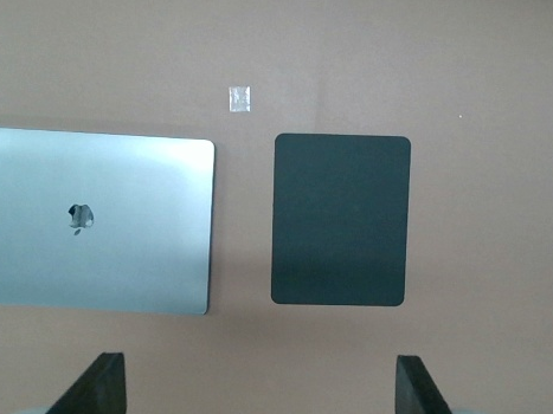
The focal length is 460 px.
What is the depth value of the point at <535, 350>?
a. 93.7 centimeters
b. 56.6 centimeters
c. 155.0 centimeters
b
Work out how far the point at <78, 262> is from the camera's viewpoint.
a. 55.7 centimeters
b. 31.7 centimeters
a
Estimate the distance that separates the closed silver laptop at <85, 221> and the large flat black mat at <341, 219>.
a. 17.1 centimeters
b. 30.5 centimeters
b
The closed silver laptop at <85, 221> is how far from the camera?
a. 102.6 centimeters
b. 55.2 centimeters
b
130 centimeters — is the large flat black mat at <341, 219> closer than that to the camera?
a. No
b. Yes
b
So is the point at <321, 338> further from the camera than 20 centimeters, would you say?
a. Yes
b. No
a
